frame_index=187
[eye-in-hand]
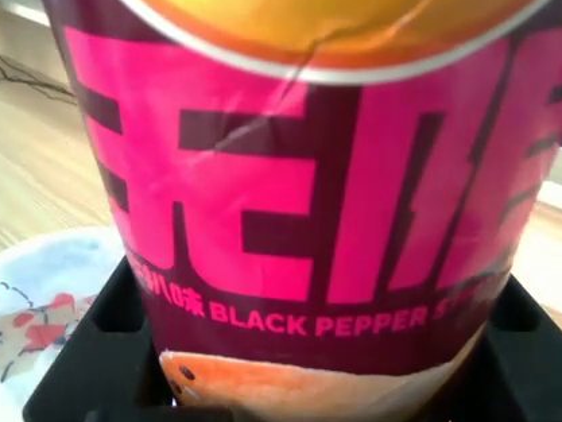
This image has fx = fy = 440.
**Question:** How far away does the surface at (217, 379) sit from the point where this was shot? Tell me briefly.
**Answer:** 6.9cm.

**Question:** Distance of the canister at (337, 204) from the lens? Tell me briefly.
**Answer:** 5.2cm or so.

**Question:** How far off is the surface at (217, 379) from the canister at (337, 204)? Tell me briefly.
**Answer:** Close to 3.6cm.

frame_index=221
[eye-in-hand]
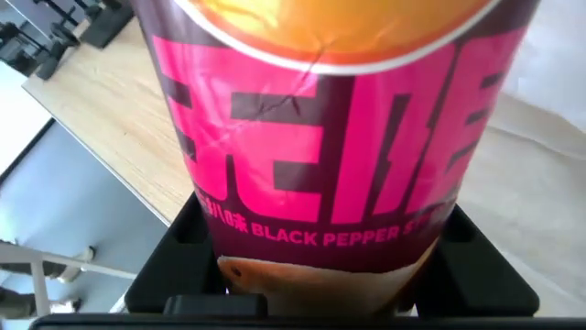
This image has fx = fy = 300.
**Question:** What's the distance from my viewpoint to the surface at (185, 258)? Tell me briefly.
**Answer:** Depth: 7.7cm.

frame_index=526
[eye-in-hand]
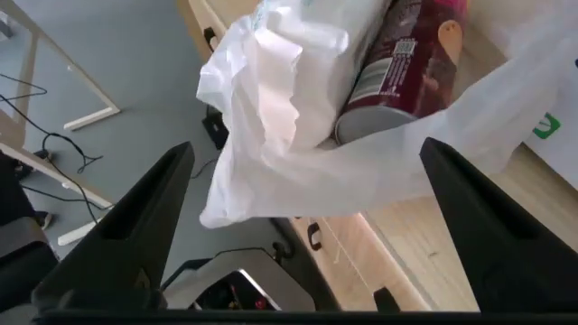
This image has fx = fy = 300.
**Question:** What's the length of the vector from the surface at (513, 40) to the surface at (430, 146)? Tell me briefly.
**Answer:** Around 19.5cm.

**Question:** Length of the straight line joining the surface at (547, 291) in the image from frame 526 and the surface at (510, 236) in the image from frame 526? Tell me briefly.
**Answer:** Somewhere around 1.5cm.

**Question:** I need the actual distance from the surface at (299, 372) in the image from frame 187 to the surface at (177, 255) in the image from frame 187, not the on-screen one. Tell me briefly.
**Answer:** Best guess: 2.5cm.

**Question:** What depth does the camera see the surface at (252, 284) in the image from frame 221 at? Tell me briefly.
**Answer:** Depth: 7.3cm.

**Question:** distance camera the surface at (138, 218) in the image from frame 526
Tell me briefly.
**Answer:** 8.2cm or so.

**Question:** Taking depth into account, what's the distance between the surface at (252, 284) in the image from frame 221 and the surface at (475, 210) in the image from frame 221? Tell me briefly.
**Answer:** It's about 16.8cm.

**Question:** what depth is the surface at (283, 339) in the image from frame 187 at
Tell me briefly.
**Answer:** The camera is 6.2cm from the surface at (283, 339) in the image from frame 187.

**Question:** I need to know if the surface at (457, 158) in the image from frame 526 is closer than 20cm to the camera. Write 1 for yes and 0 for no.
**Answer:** 1

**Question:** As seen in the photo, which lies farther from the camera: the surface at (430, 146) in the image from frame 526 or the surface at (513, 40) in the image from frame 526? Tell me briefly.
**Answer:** That's the surface at (513, 40) in the image from frame 526.

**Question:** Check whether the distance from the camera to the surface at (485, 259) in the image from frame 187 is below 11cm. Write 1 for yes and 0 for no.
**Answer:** 1

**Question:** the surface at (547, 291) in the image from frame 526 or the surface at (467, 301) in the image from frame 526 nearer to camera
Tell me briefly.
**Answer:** The surface at (547, 291) in the image from frame 526 is closer.

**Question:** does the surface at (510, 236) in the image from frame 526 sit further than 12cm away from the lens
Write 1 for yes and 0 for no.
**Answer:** 0

